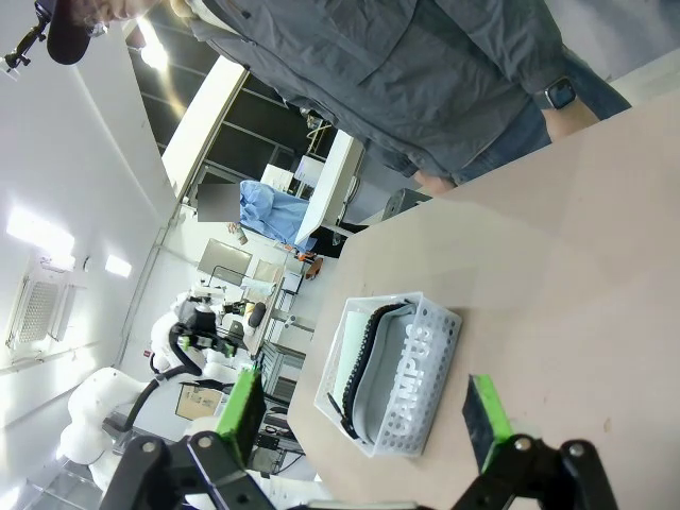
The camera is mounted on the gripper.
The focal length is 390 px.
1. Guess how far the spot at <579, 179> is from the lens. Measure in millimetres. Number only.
366
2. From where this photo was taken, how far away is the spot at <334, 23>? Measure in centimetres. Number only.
41.1
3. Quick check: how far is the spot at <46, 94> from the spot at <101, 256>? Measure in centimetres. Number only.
248.8
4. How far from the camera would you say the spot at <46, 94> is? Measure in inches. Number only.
74.2
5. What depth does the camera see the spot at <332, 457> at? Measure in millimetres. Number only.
744
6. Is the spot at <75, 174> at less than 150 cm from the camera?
no
